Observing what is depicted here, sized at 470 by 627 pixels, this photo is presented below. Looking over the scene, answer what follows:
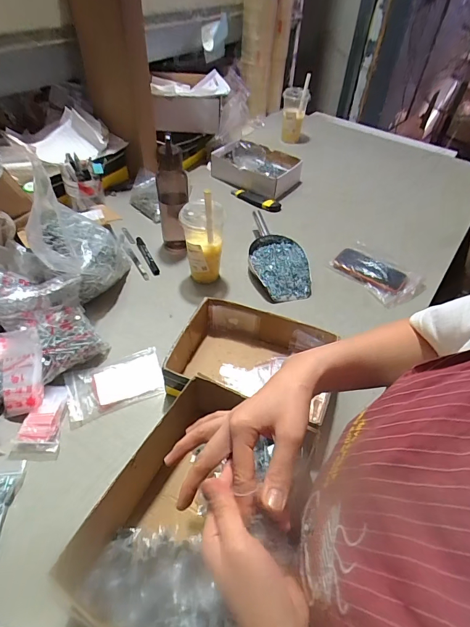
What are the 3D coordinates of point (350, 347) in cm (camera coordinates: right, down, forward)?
(12.7, 3.8, 39.5)

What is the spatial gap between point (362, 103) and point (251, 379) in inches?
93.53

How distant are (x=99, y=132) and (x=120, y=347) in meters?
0.620

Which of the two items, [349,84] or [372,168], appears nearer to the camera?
[372,168]

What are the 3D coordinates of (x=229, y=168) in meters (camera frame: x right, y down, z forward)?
(-0.015, -0.425, 1.054)

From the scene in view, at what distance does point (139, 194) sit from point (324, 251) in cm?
56.6

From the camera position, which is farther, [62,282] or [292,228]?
[292,228]

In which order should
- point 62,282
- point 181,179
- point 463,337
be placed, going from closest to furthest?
point 463,337, point 62,282, point 181,179

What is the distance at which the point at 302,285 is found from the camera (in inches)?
30.19

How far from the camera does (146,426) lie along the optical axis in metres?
0.556

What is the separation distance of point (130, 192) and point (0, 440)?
0.695m

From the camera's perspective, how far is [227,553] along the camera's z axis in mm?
275

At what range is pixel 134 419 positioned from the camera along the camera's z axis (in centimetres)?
56.2

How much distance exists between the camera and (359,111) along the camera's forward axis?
2.328 meters

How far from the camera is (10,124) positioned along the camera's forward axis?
1.046 m

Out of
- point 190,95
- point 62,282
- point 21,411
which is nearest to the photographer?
point 21,411

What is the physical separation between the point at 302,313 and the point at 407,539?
0.547 metres

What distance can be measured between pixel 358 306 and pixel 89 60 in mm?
906

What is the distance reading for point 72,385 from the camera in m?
0.589

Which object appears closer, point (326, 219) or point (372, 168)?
point (326, 219)

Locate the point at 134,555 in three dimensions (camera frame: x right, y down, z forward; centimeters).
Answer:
(-11.6, 27.9, 41.5)

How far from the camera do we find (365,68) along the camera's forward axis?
84.73 inches

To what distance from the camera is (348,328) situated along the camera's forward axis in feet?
2.387
